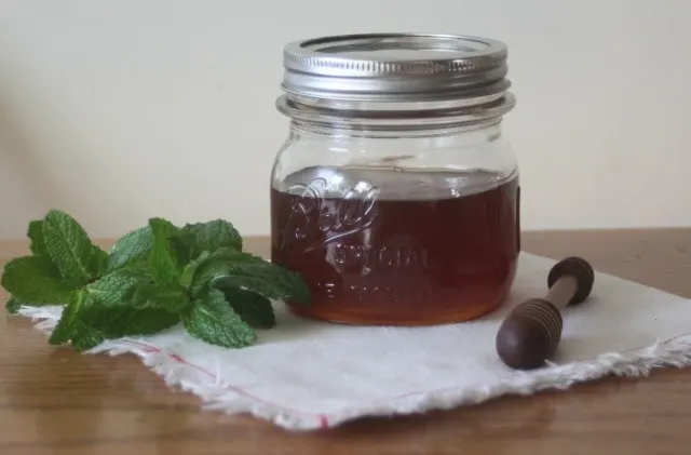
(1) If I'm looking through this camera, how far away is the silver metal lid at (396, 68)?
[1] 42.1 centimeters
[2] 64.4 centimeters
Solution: 2
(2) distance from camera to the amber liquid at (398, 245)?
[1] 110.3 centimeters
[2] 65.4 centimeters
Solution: 2
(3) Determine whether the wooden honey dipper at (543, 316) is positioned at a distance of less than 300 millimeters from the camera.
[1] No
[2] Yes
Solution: 1
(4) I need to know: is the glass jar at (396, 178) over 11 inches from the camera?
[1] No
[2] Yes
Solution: 2
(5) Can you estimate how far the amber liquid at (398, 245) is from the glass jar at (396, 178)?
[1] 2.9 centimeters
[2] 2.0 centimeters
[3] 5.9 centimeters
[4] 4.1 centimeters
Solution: 4
